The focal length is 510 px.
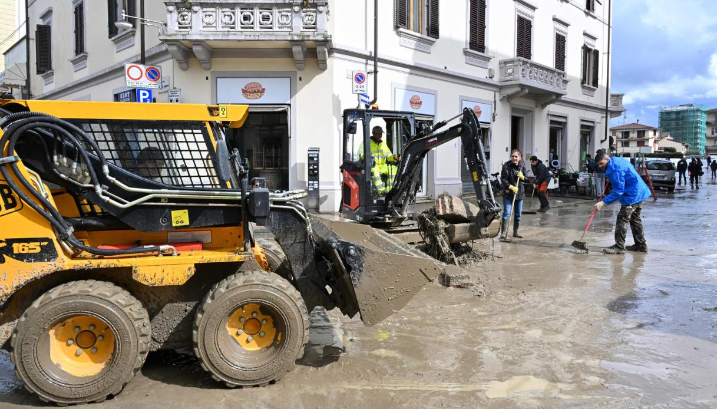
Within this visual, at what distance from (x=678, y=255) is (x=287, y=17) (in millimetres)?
9971

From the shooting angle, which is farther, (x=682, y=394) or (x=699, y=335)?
(x=699, y=335)

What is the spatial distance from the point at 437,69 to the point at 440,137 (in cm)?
1007

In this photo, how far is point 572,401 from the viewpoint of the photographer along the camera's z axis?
3.61 meters

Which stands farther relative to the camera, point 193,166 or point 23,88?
point 23,88

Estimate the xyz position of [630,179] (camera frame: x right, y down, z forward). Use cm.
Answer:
(474, -44, 898)

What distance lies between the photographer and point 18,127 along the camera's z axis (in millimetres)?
3406

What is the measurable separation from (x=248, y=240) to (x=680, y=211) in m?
15.7

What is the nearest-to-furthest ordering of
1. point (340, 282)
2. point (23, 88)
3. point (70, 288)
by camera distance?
point (70, 288), point (340, 282), point (23, 88)

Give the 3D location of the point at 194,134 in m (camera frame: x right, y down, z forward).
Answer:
(-1.28, -0.55, 4.01)

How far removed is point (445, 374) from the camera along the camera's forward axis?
159 inches

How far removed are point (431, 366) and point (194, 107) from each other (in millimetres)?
2776

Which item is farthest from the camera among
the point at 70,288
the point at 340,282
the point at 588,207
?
the point at 588,207

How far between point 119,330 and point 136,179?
1.10m

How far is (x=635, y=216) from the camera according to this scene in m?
9.02

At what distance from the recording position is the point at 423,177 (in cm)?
1719

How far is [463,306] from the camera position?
5.83m

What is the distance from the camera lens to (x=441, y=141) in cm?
762

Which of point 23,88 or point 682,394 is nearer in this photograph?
point 682,394

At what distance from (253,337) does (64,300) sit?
131cm

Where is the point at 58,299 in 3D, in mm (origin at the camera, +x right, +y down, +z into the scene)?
(-2008, 632, 3439)

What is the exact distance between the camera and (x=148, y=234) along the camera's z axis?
409 cm

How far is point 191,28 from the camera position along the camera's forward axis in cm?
1277
